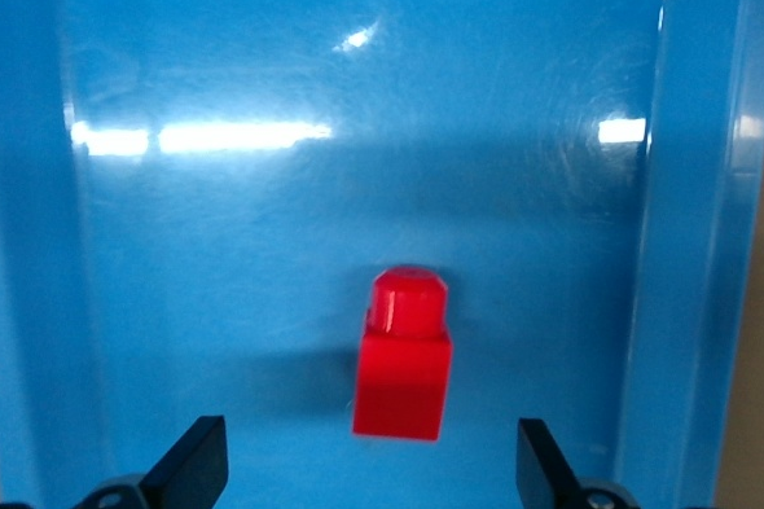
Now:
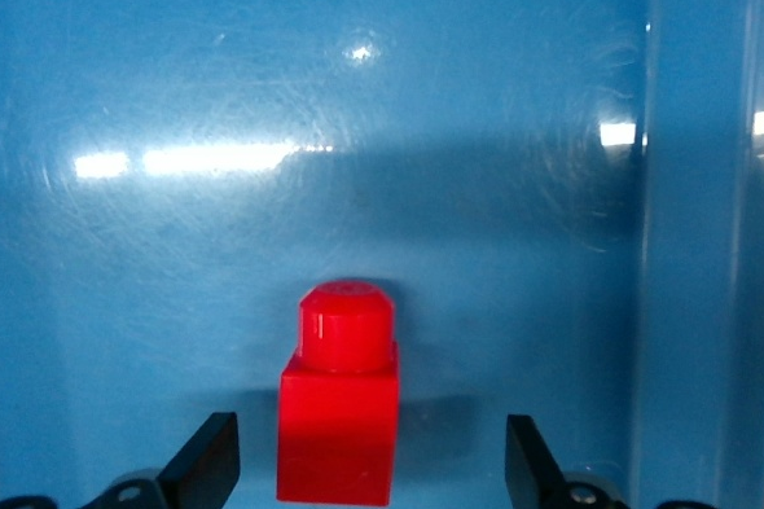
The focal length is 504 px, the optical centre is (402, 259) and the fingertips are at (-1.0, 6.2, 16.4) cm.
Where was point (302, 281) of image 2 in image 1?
[370, 265]
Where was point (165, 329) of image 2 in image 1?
[256, 299]
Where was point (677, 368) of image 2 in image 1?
[660, 348]
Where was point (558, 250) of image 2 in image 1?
[571, 243]
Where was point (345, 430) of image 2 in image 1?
[410, 380]
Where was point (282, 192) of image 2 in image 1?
[358, 192]
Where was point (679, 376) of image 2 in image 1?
[661, 355]
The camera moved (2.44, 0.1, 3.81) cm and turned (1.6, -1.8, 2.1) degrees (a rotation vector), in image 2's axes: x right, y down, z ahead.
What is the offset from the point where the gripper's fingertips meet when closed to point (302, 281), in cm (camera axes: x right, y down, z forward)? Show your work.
In image 1: (370, 265)
Lens distortion: small
Corrected for the turn = (370, 265) rotated by (-1.6, 1.8, -2.1) degrees = (386, 280)
Parallax in x = 386 - 302 = 84 px
Pixels from centre = 386 - 402 = -16 px
Depth = (focal length · move right - pixels from centre · move ahead) / parallax = (504 · 2.44 - (-16) · 3.81) / 84 = (1229.76 - (-60.96)) / 84 = 1290.72 / 84 = 15.4 cm
Right of the camera = (x - centre x) · depth / focal length = (302 - 402) · 15.4 / 504 = -3.1 cm
Down from the camera = (y - centre y) · depth / focal length = (281 - 259) · 15.4 / 504 = 0.7 cm
From the fingertips = (right, down, depth) - fingertips = (-3.1, 0.7, 15.4) - (-1.0, 6.2, 16.4) = (-2.1, -5.5, -1.0) cm
Is that point where the fingertips would close? no
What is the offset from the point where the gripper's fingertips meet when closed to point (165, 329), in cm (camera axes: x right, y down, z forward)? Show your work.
In image 1: (256, 299)
Lens distortion: small
Corrected for the turn = (256, 299) rotated by (-1.6, 1.8, -2.1) degrees = (274, 318)
Parallax in x = 274 - 165 = 109 px
Pixels from centre = 274 - 402 = -128 px
Depth = (focal length · move right - pixels from centre · move ahead) / parallax = (504 · 2.44 - (-128) · 3.81) / 109 = (1229.76 - (-487.68)) / 109 = 1717.44 / 109 = 15.8 cm
Right of the camera = (x - centre x) · depth / focal length = (165 - 402) · 15.8 / 504 = -7.4 cm
Down from the camera = (y - centre y) · depth / focal length = (329 - 259) · 15.8 / 504 = 2.2 cm
From the fingertips = (right, down, depth) - fingertips = (-7.4, 2.2, 15.8) - (-1.0, 6.2, 16.4) = (-6.4, -4.0, -0.6) cm
Is that point where the fingertips would close? no
